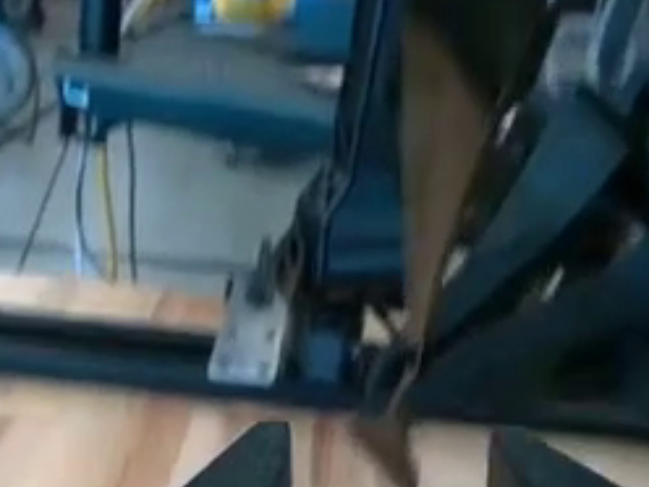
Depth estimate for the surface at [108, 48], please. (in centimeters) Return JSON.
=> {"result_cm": 99.1}
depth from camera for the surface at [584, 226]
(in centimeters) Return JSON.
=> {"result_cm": 20.5}
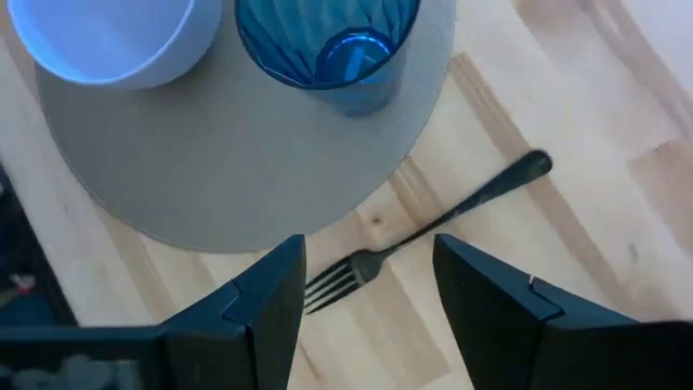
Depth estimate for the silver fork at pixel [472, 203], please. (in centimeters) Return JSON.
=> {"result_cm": 25.5}
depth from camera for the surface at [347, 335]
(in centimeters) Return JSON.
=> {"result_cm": 27.1}
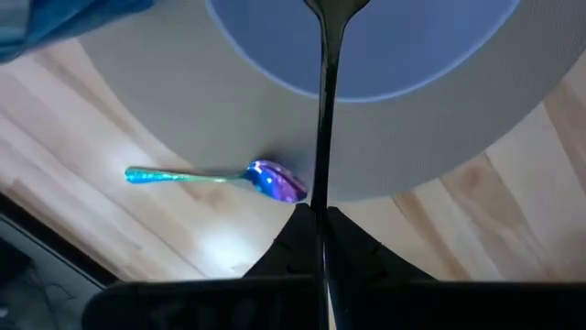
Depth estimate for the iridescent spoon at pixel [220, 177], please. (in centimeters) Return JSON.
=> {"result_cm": 29.6}
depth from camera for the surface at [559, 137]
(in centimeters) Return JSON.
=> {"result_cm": 21.8}
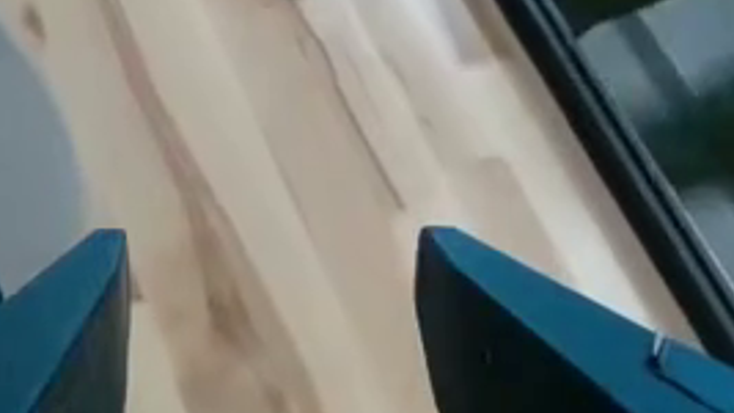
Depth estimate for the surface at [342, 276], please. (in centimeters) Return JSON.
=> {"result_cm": 43.8}
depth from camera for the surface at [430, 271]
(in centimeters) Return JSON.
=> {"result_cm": 11.3}
